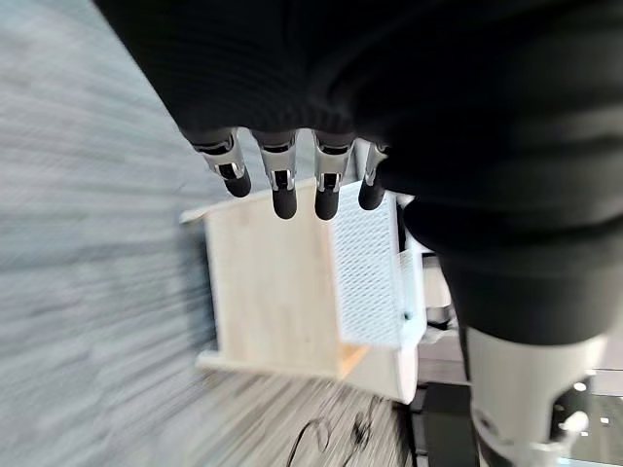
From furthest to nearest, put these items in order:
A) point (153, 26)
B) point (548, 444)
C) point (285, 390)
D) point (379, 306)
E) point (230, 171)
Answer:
point (285, 390) → point (379, 306) → point (230, 171) → point (548, 444) → point (153, 26)

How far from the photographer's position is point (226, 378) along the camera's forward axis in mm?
834

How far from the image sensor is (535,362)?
84 mm

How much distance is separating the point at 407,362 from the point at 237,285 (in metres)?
0.88

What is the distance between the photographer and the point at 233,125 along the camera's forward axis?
0.09m

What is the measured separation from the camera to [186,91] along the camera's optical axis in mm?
77

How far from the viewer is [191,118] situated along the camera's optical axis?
8.7 cm

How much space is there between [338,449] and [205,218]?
1179mm

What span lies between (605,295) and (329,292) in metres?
0.57

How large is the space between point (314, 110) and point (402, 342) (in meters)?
0.57

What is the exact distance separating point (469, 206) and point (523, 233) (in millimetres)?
12

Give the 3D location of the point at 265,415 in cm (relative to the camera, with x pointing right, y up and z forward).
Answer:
(-16.5, -51.6, 96.7)

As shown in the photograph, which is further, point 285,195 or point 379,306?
point 379,306

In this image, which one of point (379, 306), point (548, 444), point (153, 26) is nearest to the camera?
point (153, 26)

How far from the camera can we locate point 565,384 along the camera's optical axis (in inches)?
3.29

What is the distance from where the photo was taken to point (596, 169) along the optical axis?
0.05m

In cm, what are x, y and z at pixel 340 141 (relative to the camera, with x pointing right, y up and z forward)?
(0.9, 4.4, 12.2)

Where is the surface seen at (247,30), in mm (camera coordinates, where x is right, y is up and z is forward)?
(-14, 44, 61)

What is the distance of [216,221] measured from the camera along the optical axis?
2.522 ft

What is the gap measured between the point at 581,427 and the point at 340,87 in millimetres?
121

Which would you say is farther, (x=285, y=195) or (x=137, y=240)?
(x=137, y=240)

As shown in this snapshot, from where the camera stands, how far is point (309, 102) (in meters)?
0.07

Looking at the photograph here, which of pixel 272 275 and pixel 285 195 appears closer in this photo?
pixel 285 195
